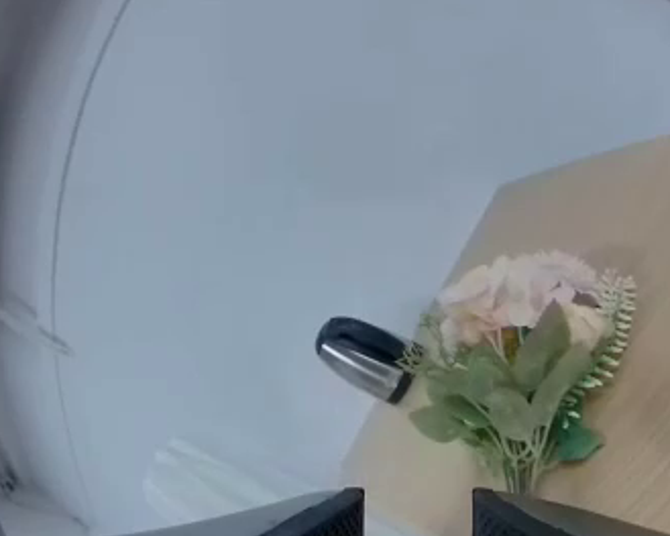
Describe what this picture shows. A bunch of pale pink flowers with green leaves lies on a light wooden surface beside a black and silver object, with gripper fingers visible at the bottom edge.
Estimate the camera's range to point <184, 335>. 38.4 inches
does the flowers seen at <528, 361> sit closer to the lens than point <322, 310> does yes
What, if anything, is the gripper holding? Nothing
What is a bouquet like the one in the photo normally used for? Decoration
